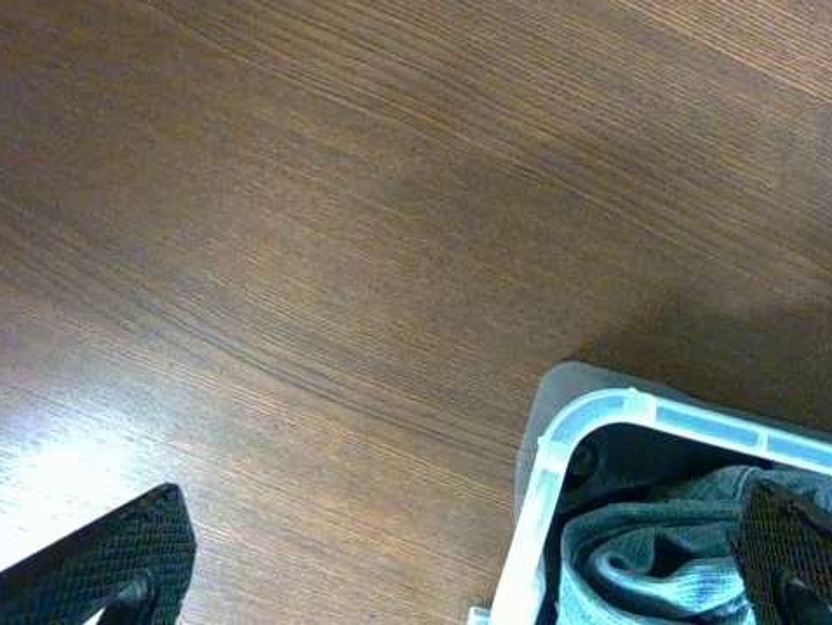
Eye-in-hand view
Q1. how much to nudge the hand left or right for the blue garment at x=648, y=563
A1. 6.8 cm to the right.

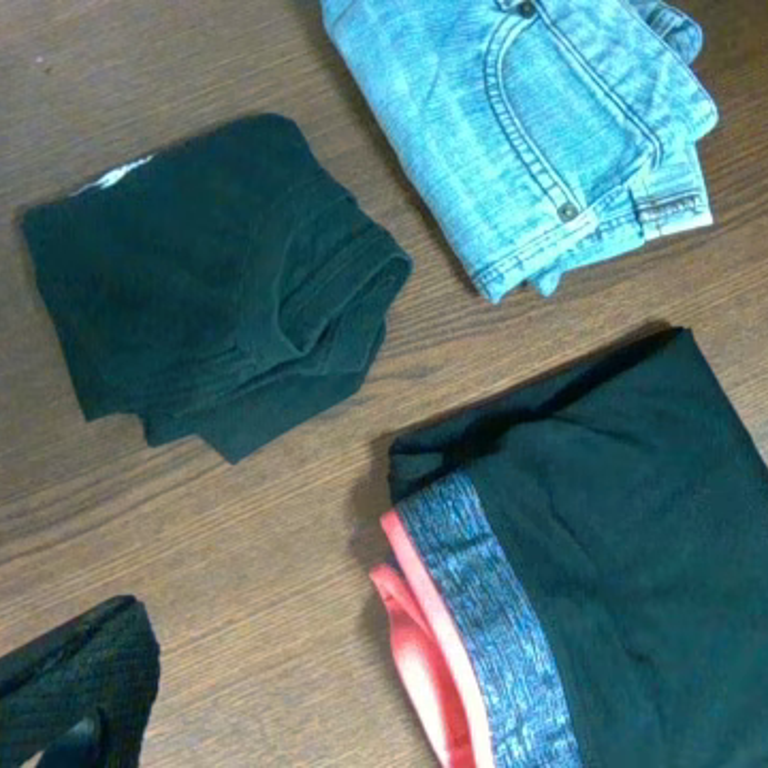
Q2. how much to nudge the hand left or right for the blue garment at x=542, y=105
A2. 2.9 cm to the right.

